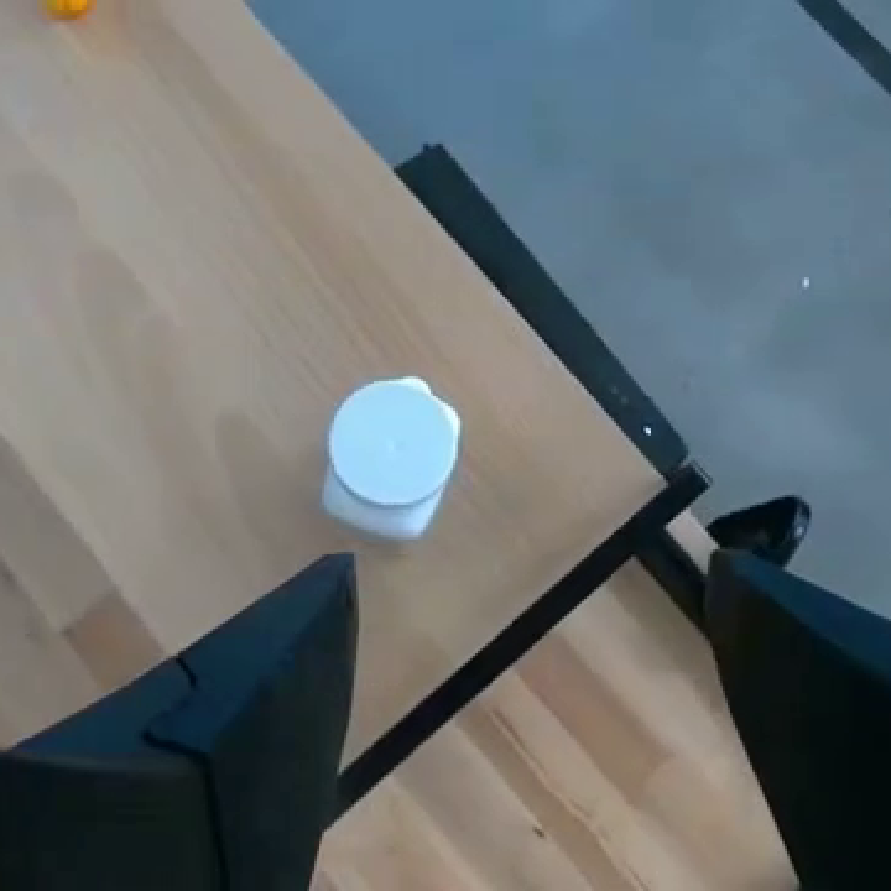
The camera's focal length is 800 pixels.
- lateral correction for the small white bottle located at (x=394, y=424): 34 mm left.
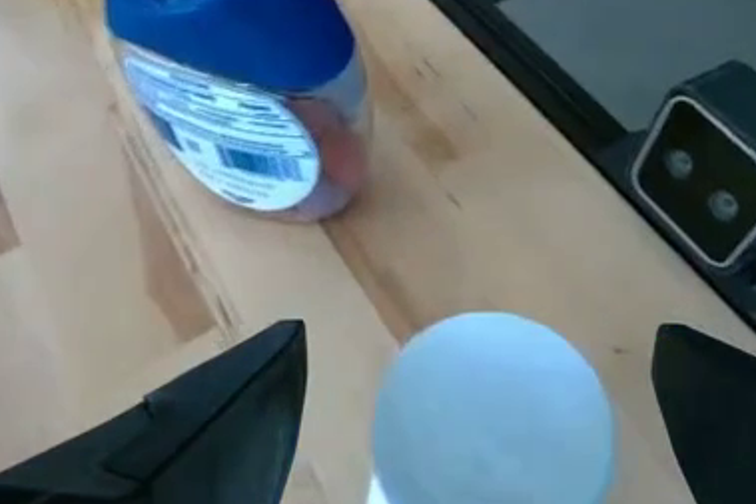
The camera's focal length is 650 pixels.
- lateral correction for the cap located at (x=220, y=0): 61 mm left.
